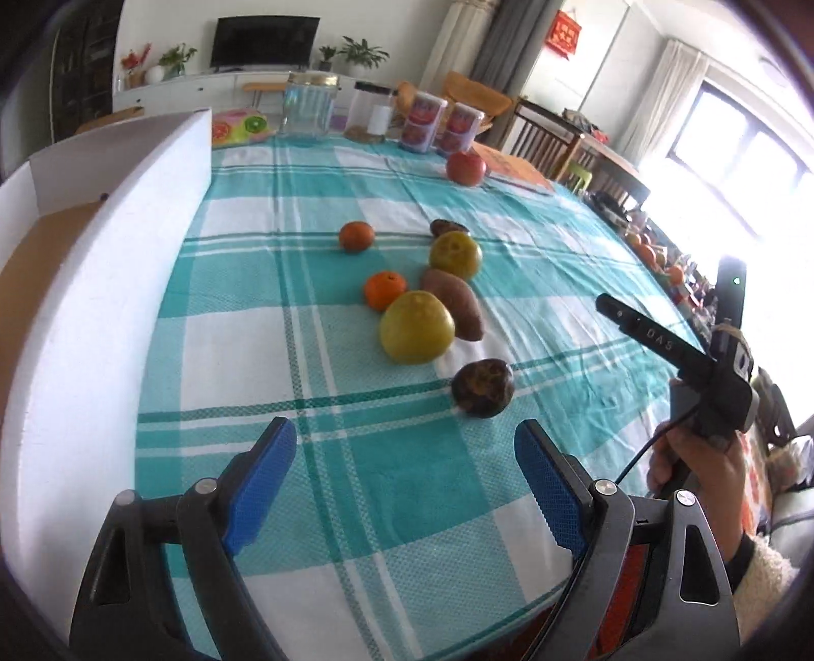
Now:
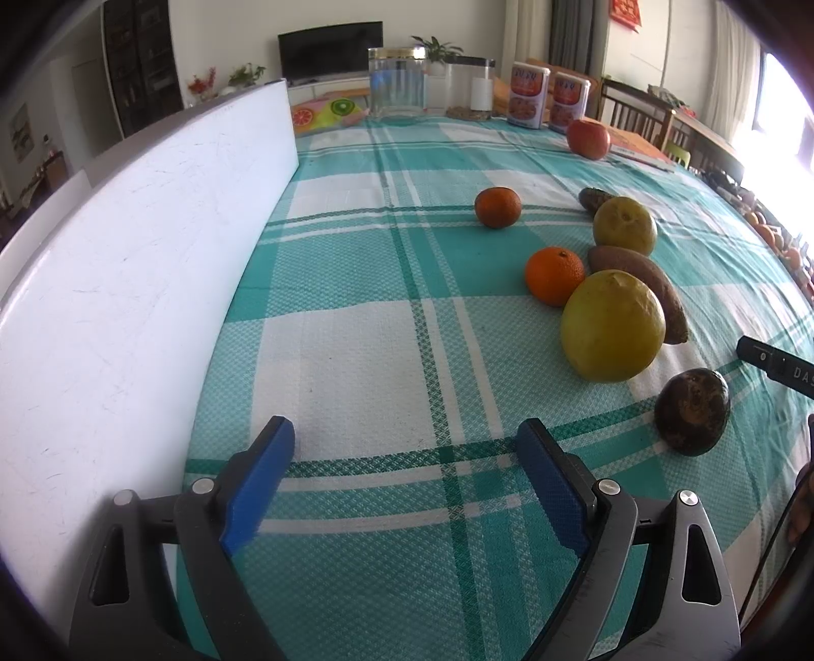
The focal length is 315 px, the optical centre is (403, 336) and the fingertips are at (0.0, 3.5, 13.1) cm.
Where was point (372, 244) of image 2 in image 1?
[260, 263]
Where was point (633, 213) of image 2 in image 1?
[461, 244]
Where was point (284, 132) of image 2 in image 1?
[203, 157]
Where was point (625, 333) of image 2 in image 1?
[416, 332]
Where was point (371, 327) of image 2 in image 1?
[256, 324]
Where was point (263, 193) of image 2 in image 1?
[183, 214]
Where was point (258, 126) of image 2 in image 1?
[186, 158]
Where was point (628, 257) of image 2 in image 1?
[444, 279]
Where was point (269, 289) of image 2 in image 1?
[189, 295]
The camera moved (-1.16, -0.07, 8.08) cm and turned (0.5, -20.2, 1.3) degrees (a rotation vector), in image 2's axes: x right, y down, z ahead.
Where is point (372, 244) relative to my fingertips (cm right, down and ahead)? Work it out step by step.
Match in image 1: (260, 263)
Lens distortion: too large to triangulate
Depth by eye ≈ 19.0 cm
Right of the camera ≈ -1.9 cm
Down from the camera ≈ -5.8 cm
Offset = (right, down, depth) − fingertips = (-1.9, -5.8, 19.0) − (0.0, 3.5, 13.1) = (-1.9, -9.3, 5.9) cm
If I closed now, would that point be between the fingertips? no
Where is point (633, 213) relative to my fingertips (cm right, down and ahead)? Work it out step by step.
Match in image 1: (461, 244)
Lens distortion: too large to triangulate
Depth by eye ≈ 15.5 cm
Right of the camera ≈ 15.2 cm
Down from the camera ≈ -8.2 cm
Offset = (right, down, depth) − fingertips = (15.2, -8.2, 15.5) − (0.0, 3.5, 13.1) = (15.2, -11.7, 2.4) cm
If I closed now, would that point be between the fingertips? no
